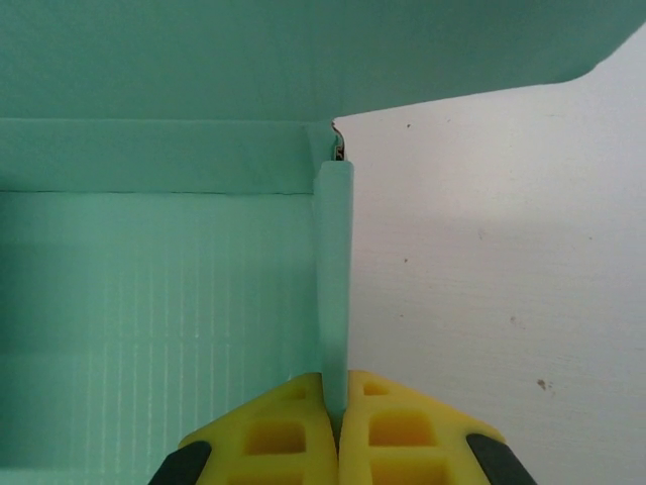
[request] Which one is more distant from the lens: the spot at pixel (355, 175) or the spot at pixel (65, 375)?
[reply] Of the spot at pixel (355, 175) and the spot at pixel (65, 375), the more remote from the camera is the spot at pixel (355, 175).
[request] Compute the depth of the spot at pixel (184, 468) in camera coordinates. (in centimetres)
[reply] The z-distance from the camera to the spot at pixel (184, 468) is 5.8 cm.
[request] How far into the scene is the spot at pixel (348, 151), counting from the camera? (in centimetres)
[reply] In this image, the depth of the spot at pixel (348, 151) is roughly 15.6 cm.
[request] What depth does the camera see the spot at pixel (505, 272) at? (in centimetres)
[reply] The spot at pixel (505, 272) appears at a camera distance of 13.0 cm.
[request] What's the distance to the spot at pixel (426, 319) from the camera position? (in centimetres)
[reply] In this image, the depth of the spot at pixel (426, 319) is roughly 12.9 cm.
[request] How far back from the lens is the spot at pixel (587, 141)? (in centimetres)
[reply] By my estimate, the spot at pixel (587, 141) is 14.1 cm from the camera.
